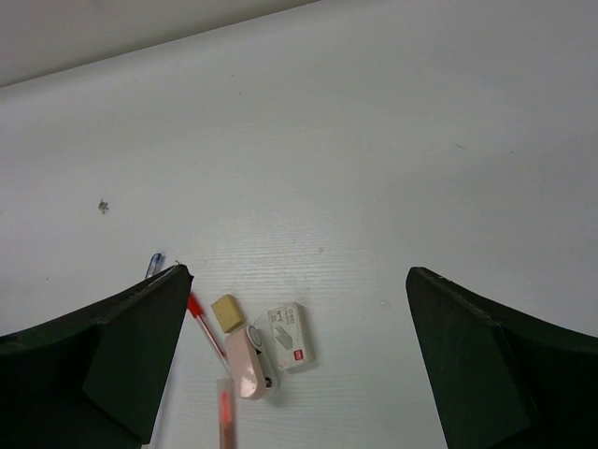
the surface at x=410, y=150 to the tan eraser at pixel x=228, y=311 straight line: 24.5 centimetres
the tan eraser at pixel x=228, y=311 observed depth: 36.5 centimetres
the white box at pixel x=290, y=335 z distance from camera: 33.6 centimetres
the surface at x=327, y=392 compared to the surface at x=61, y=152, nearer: the surface at x=327, y=392
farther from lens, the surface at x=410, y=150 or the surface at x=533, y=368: the surface at x=410, y=150
